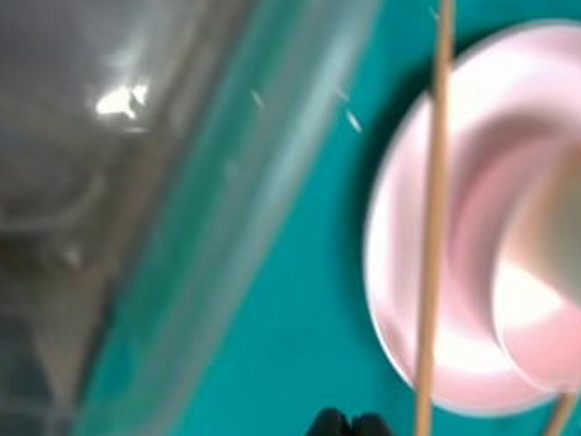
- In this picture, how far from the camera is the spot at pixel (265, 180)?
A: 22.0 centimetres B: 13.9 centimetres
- A
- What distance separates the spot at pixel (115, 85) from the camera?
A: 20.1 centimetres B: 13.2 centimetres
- A
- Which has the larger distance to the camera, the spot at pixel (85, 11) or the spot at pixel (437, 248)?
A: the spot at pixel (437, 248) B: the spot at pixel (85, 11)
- A
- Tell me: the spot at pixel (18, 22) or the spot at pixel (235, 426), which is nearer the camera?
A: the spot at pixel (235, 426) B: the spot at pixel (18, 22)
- B
